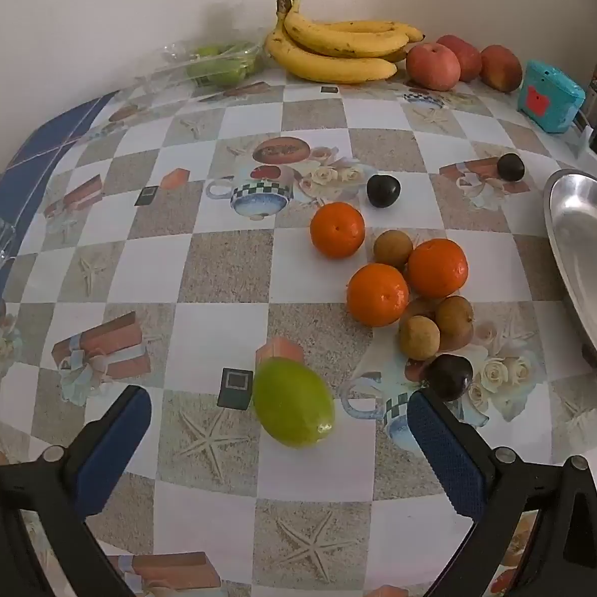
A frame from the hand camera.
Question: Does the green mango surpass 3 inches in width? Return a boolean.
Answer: False

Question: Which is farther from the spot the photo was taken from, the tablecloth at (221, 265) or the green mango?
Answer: The tablecloth.

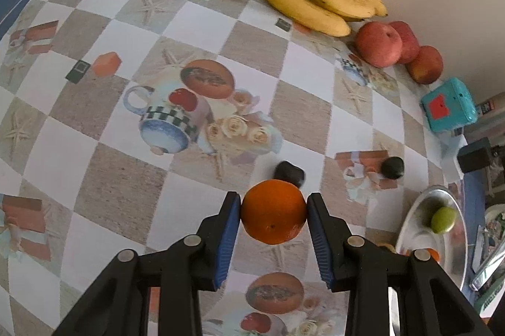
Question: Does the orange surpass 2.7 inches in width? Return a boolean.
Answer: False

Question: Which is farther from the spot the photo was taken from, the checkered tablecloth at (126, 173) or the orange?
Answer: The checkered tablecloth.

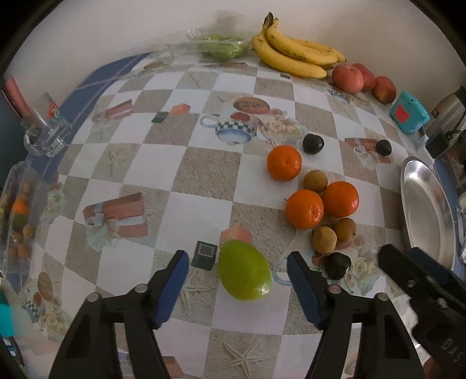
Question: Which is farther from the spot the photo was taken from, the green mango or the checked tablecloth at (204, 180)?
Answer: The checked tablecloth.

